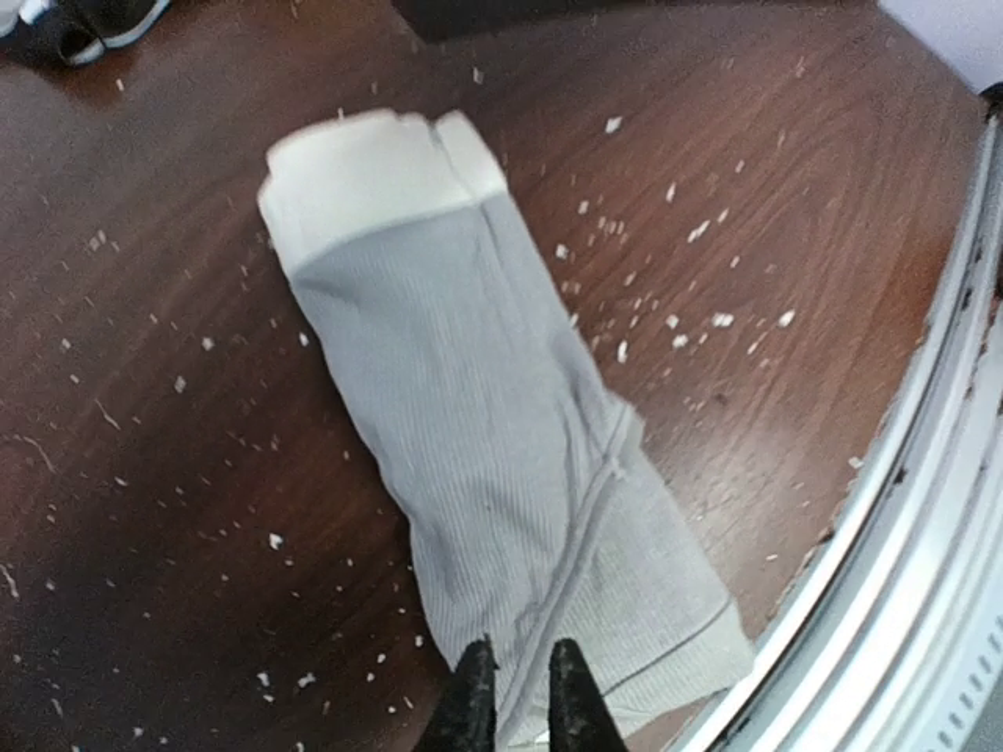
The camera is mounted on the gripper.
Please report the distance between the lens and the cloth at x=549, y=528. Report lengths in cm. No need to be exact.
Looks like 15 cm.
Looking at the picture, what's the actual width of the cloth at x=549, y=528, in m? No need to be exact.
I'd say 0.08 m.
